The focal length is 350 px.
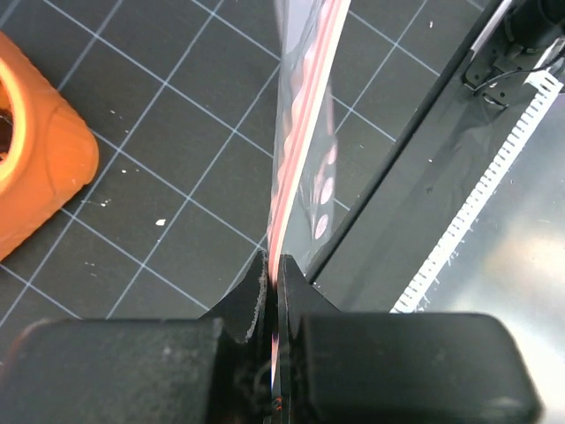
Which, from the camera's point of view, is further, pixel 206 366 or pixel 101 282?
pixel 101 282

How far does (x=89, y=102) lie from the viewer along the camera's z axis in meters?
0.441

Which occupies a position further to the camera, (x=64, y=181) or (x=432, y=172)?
(x=432, y=172)

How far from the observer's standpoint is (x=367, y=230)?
448 mm

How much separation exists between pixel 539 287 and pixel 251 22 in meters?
0.513

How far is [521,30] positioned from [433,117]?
0.454ft

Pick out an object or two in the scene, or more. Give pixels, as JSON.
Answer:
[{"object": "thin pink-red zipper strip", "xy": [305, 132]}]

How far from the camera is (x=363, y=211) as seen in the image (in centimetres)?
44.8

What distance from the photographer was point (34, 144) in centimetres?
29.9

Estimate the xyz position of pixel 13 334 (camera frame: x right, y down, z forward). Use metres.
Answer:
(-0.347, 0.155, 0.442)

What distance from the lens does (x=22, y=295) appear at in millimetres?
441

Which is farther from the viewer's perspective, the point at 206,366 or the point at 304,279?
the point at 304,279

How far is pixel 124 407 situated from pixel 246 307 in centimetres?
5.5

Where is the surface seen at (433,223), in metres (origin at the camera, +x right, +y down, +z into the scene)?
(0.195, 0.012, 0.449)

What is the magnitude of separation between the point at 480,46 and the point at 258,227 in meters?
0.374

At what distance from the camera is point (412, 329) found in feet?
0.111

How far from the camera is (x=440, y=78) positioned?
1.480ft

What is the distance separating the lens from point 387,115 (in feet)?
1.476
